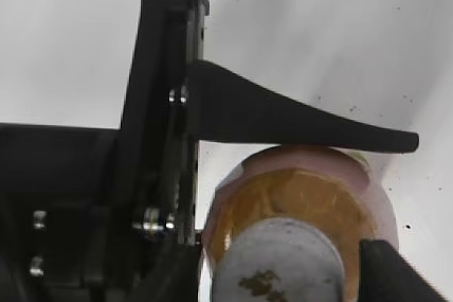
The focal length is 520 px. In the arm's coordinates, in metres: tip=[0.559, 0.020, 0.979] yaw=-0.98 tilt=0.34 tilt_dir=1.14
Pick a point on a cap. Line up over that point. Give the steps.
Cap: pixel (276, 294)
Where the gripper would land: (279, 282)
Offset right in the picture ≈ 0.002 m
Offset up in the picture ≈ 0.003 m
Picture right, in the arm's axes = (cos(yaw), sin(yaw)) = (cos(-0.98), sin(-0.98)) = (0.557, -0.830)
Picture up, in the arm's axes = (-sin(yaw), cos(yaw)) = (0.830, 0.557)
Move = offset right × picture right + offset up × picture up = 0.002 × (0.557, -0.830) + 0.003 × (0.830, 0.557) = (0.004, 0.000) m
New position = tip + move = (0.559, 0.020) + (0.004, 0.000) = (0.563, 0.020) m
Length of the move = √(0.004² + 0.000²) = 0.004 m
Lined up already (within 0.02 m)? 0.004 < 0.02, so yes
